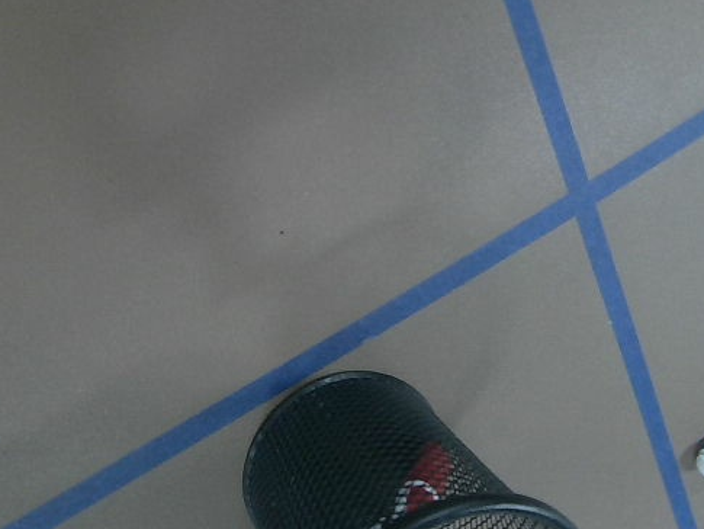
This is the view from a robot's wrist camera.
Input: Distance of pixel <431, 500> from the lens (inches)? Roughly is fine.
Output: ~7 inches
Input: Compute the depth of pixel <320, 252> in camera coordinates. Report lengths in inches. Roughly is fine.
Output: ~9 inches
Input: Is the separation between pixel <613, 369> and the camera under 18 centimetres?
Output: no
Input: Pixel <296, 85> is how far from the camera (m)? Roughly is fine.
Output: ~0.22 metres
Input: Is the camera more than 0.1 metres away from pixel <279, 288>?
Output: yes
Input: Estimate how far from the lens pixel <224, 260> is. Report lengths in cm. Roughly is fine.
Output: ~23 centimetres
